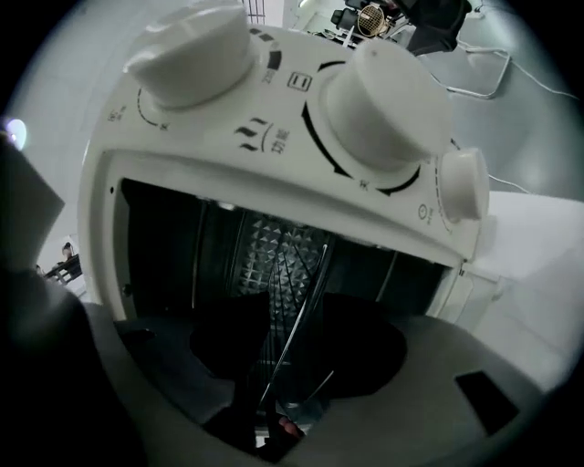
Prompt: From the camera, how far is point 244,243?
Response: Around 11.4 in.

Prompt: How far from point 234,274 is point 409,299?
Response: Roughly 12.4 in.

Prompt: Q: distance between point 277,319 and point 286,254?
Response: Straight line: 7.3 in.

